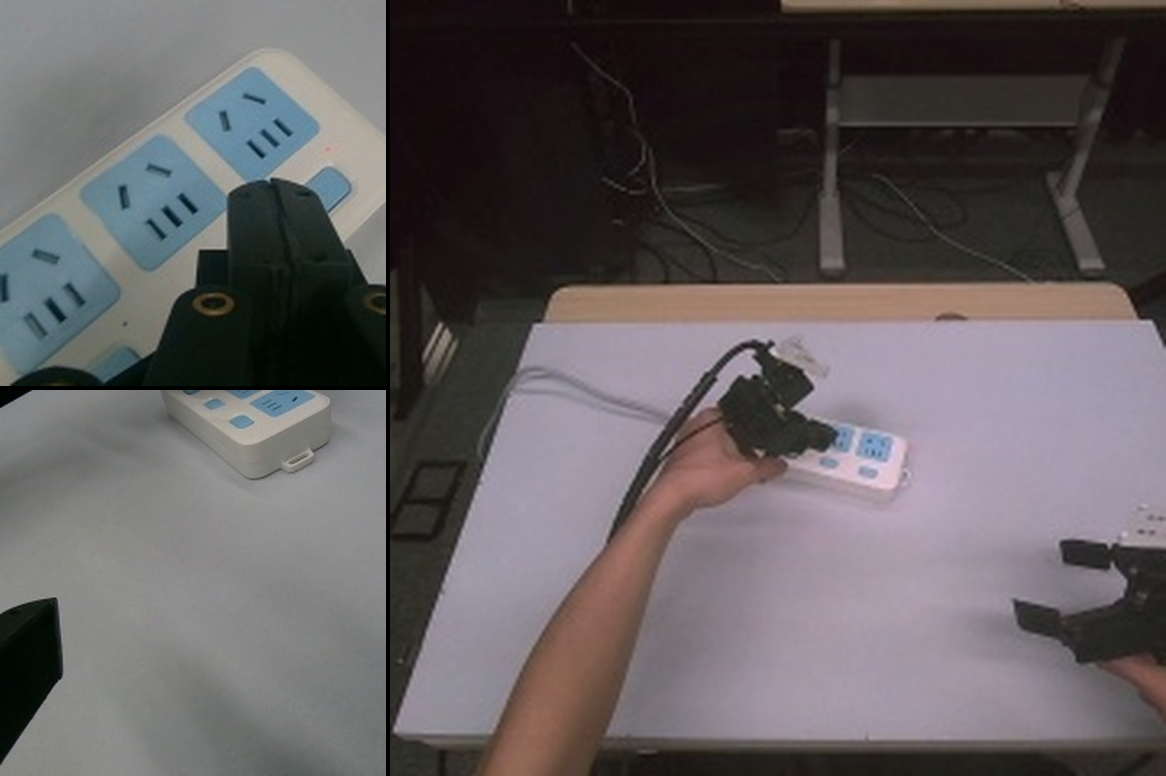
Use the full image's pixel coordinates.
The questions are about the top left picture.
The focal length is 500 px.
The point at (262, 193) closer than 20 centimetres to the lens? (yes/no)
Yes

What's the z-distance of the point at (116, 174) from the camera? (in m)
Around 0.157 metres

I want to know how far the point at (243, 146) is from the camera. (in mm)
Around 163 millimetres

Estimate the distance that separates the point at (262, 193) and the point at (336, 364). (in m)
Around 0.038 metres

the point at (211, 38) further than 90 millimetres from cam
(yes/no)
Yes

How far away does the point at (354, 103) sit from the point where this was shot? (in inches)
Around 8.2 inches

